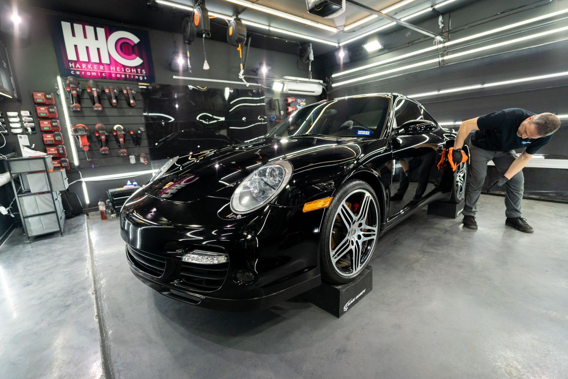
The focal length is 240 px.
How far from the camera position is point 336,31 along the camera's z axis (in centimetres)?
491

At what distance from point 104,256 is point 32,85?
3155 mm

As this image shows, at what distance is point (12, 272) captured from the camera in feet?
6.33

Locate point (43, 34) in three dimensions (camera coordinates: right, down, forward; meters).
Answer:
(-3.58, -2.29, 3.36)

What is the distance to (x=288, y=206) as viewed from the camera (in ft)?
3.59

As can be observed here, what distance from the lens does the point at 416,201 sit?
85.8 inches

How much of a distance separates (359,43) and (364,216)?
19.4ft

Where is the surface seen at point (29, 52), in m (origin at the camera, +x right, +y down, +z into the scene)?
(-3.71, -2.00, 3.29)

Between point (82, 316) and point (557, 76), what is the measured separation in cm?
607

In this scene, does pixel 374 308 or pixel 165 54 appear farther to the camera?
pixel 165 54

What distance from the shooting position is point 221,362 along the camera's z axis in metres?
1.10

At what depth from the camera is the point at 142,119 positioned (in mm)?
4033

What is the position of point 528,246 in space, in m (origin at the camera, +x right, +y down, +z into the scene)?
(2.15, 0.49, 2.21)

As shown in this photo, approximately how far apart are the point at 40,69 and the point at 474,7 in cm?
715

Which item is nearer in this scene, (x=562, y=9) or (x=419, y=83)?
(x=562, y=9)

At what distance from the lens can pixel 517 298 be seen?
1.52 meters

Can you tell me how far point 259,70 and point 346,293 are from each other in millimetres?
5560

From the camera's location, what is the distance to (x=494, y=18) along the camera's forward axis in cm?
406

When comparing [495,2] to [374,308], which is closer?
[374,308]

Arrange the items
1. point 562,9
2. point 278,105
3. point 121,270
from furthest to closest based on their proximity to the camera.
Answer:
point 278,105, point 562,9, point 121,270

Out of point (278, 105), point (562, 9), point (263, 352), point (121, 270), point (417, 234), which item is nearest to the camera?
point (263, 352)

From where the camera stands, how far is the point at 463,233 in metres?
2.51

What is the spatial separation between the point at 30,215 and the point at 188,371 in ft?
9.31
